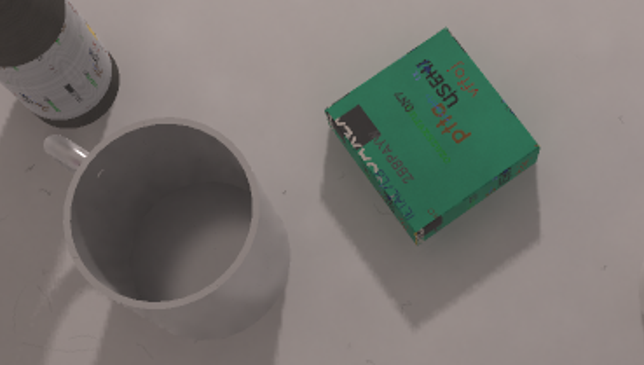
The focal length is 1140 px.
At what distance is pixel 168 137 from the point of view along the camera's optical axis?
51.8cm

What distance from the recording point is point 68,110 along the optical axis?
0.587 meters

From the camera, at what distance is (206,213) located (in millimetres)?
587

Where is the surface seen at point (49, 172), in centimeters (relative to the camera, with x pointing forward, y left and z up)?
(60.7, 14.1, 0.6)

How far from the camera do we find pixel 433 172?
1.824 feet

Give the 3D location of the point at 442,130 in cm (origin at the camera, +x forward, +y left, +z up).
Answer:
(56.1, -6.0, 2.6)

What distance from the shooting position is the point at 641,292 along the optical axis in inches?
21.65

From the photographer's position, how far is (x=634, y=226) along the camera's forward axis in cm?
56.6

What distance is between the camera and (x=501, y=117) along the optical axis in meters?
0.560

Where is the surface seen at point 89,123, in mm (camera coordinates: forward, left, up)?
(611, 122, 31)

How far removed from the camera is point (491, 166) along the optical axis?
21.80 inches

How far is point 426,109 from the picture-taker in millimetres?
565
